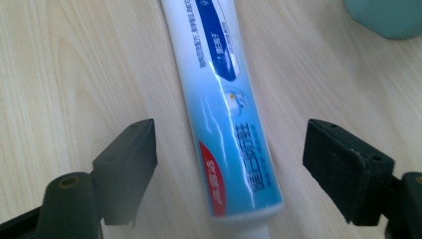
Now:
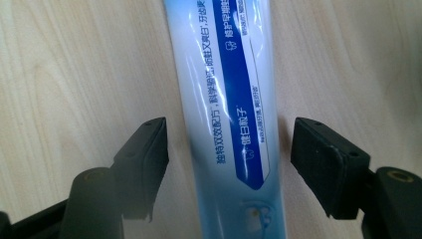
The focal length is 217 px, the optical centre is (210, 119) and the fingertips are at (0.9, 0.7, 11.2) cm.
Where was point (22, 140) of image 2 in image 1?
[44, 95]
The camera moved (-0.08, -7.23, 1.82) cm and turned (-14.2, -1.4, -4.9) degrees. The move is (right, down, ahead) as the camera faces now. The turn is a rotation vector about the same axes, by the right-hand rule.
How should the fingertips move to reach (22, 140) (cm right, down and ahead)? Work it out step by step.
Same point in image 1: (44, 95)
Lens distortion: small
Corrected for the turn = (44, 95) rotated by (14.2, 1.4, 4.9) degrees = (46, 24)
Shift in y = 24 - 140 = -116 px
Pixels from centre = 24 - 119 = -95 px
Depth = (focal length · move down - pixels from centre · move ahead) / shift = (217 · (-7.23) - (-95) · 1.82) / (-116) = (-1568.91 - (-172.9)) / (-116) = -1396.01 / (-116) = 12.0 cm
Right of the camera = (x - centre x) · depth / focal length = (22 - 210) · 12.0 / 217 = -10.4 cm
Down from the camera = (y - centre y) · depth / focal length = (140 - 119) · 12.0 / 217 = 1.2 cm
From the fingertips = (right, down, depth) - fingertips = (-10.4, 1.2, 12.0) - (0.9, 0.7, 11.2) = (-11.3, 0.5, 0.8) cm
Is that point where the fingertips would close? no
